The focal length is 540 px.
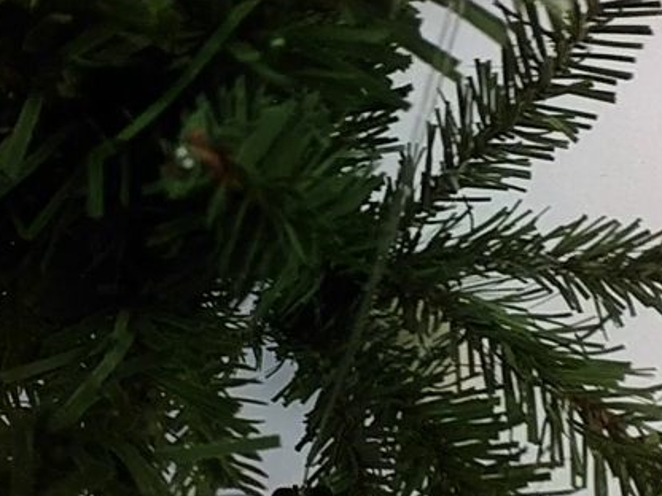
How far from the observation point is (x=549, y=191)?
30.8 cm

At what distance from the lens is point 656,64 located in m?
0.30

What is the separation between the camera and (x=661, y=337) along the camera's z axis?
0.821 feet

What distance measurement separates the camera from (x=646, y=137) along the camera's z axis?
0.948 feet

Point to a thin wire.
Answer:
(379, 266)

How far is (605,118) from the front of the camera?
0.30 m

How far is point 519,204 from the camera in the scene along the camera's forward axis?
1.019 ft
